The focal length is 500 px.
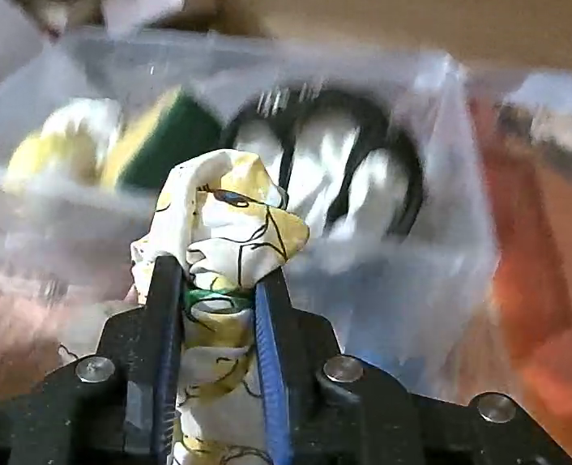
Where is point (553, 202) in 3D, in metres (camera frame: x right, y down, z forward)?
(0.170, -0.012, 0.283)

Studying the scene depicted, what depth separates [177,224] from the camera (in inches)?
4.60

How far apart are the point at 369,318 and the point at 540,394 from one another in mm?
88

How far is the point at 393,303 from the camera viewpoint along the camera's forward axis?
171 millimetres

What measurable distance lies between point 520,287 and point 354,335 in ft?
0.335

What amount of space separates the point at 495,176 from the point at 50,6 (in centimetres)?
32.3

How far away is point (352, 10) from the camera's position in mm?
341

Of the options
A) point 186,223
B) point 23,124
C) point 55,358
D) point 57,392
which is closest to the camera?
point 57,392

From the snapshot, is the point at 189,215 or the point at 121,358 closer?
the point at 121,358

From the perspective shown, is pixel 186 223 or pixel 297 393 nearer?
pixel 297 393

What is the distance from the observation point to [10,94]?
0.740 ft

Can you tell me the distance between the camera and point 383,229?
0.651 ft

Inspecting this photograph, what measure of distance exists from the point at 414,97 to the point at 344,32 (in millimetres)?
113

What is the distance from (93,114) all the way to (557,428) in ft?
0.816

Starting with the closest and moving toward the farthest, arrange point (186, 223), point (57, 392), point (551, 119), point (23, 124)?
point (57, 392)
point (186, 223)
point (23, 124)
point (551, 119)

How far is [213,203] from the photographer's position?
0.393 ft

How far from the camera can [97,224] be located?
0.579 feet

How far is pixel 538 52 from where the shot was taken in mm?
320

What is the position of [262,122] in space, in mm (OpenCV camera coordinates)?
(-9, -44, 196)

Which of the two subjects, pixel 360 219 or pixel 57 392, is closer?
pixel 57 392

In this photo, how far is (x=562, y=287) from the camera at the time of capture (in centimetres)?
23.1

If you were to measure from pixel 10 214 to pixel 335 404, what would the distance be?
6.55 inches

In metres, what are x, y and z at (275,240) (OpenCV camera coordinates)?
(-0.002, 0.002, 0.118)
